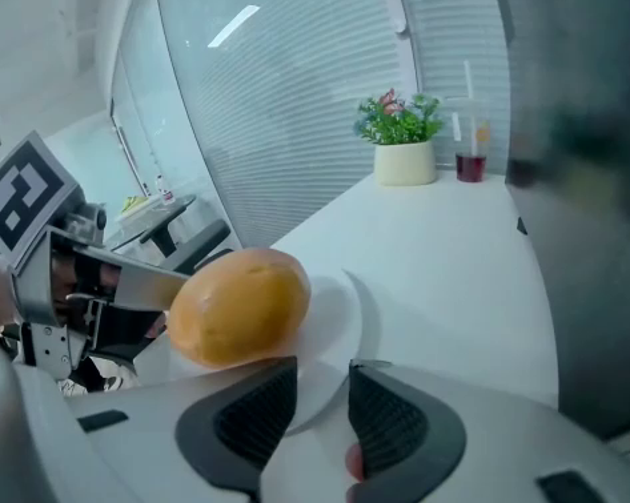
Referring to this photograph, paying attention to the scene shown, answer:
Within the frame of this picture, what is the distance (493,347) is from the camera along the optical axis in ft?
0.303

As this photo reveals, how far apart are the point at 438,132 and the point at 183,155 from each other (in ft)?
4.644

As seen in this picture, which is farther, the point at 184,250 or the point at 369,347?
the point at 184,250

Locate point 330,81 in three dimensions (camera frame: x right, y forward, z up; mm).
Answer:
(39, 443, 449)

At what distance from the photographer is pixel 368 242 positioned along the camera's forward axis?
223 mm

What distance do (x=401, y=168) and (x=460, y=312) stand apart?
298mm

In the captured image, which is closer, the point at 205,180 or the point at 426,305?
the point at 426,305

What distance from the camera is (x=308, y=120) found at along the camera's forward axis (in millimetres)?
551

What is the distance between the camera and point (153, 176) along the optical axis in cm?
184.0

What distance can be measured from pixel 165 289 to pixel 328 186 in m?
0.598

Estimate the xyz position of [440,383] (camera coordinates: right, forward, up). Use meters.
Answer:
(0.070, 0.088, -0.074)

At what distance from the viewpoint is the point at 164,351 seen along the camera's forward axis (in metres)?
0.149

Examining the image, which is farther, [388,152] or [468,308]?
[388,152]

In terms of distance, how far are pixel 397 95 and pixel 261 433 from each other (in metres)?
0.582

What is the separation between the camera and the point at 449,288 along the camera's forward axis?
0.464ft

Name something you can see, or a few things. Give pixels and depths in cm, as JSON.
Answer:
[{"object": "food", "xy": [239, 308], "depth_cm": 10.0}]

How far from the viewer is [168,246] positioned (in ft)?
2.533

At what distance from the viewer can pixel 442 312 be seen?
4.98 inches
